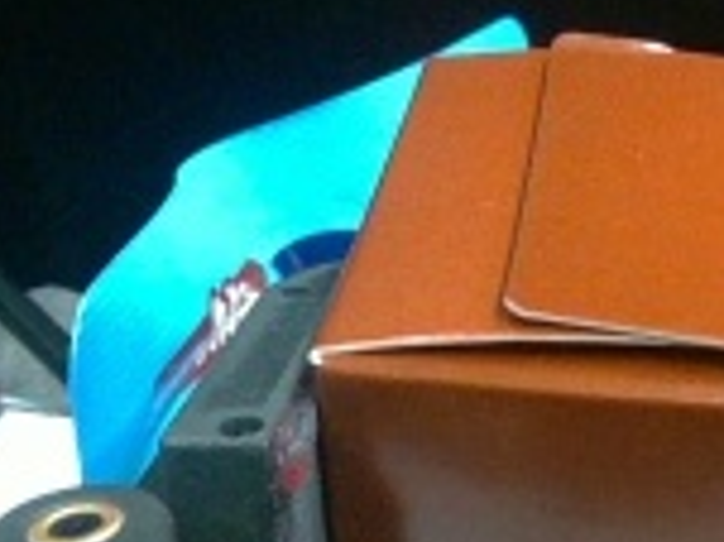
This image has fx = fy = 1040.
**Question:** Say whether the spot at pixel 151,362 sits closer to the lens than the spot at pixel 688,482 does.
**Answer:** no

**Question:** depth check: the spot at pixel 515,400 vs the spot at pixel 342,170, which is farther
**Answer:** the spot at pixel 342,170

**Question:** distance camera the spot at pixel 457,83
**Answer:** 14.0 cm

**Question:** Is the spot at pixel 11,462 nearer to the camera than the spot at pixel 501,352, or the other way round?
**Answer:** the spot at pixel 501,352

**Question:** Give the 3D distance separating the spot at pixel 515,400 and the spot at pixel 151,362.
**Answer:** 5.4 cm

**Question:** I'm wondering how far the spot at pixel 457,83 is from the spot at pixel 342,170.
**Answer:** 2.7 cm

